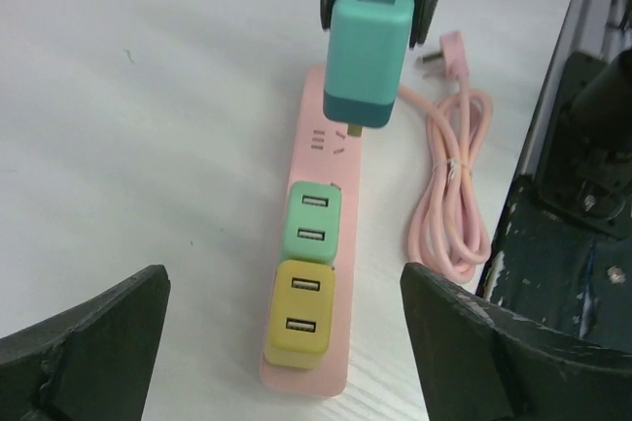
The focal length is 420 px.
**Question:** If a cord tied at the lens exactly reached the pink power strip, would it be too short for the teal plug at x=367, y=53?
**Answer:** no

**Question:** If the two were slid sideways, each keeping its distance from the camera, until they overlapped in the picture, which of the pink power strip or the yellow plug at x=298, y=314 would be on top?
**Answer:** the yellow plug

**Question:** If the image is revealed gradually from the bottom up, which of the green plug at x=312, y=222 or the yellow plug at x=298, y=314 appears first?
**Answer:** the yellow plug

